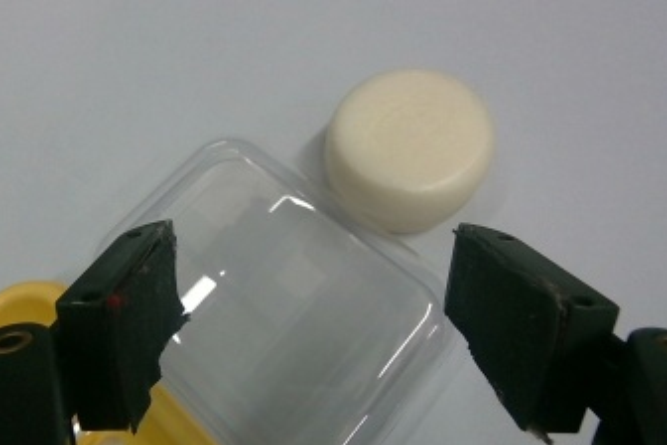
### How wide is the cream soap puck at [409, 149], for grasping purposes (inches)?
About 2.4 inches

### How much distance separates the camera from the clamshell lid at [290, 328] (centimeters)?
About 17.7 centimeters

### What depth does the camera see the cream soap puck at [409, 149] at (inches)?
About 6.4 inches

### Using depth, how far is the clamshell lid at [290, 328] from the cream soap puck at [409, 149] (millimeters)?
About 85 millimeters

